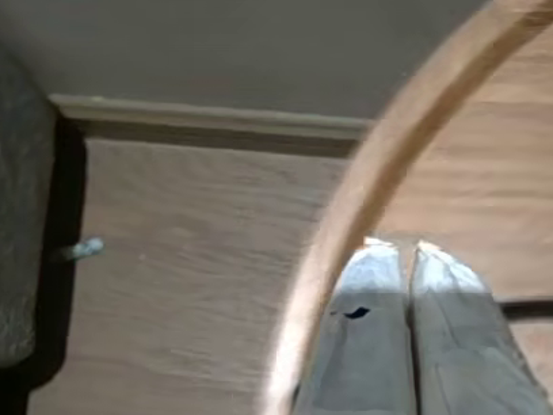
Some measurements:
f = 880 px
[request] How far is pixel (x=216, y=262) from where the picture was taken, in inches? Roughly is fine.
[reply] 36 inches
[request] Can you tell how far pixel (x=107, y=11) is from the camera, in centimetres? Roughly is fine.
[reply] 69 centimetres
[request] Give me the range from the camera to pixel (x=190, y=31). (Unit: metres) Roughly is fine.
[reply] 0.71 metres
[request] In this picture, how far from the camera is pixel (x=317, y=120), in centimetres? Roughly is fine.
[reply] 87 centimetres
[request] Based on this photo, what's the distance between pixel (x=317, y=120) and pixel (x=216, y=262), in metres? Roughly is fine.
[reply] 0.18 metres
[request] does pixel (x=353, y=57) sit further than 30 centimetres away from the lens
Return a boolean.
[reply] true
